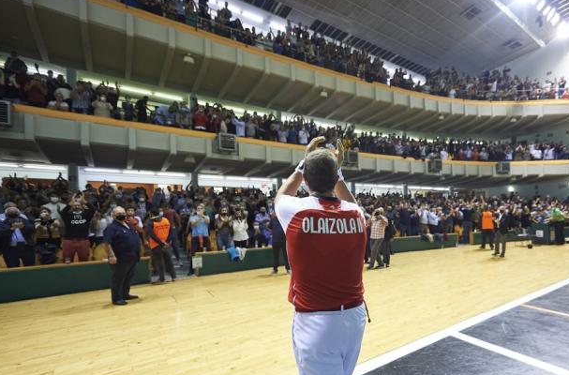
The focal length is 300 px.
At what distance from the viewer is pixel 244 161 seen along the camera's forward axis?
14.1 m

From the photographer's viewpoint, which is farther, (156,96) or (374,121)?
(374,121)

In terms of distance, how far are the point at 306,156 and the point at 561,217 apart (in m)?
16.4

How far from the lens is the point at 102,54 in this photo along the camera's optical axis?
11.8m

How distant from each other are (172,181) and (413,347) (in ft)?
46.7

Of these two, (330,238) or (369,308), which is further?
(369,308)

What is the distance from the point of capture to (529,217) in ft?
50.1

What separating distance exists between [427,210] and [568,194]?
1778 cm

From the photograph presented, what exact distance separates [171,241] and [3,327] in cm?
361

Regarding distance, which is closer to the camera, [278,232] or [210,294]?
[210,294]

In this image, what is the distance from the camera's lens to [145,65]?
12801mm

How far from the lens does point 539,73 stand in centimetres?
2581

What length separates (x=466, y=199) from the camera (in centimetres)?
2283

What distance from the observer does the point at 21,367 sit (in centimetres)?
312

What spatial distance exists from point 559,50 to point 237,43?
27.1 meters

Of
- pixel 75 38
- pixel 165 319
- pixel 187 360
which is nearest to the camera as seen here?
pixel 187 360

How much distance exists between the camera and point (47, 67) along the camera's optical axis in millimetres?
12028

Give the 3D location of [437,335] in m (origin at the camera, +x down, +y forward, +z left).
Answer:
(1.80, 3.79, -1.86)

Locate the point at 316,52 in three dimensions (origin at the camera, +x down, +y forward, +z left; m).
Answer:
(-7.73, 17.02, -1.81)

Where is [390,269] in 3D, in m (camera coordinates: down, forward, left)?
(2.28, 8.57, -2.95)

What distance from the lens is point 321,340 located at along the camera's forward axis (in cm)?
133

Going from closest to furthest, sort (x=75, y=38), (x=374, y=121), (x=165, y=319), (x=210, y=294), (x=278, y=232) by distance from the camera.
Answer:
(x=165, y=319) < (x=210, y=294) < (x=278, y=232) < (x=75, y=38) < (x=374, y=121)

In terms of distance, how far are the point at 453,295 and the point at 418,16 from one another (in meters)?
19.7
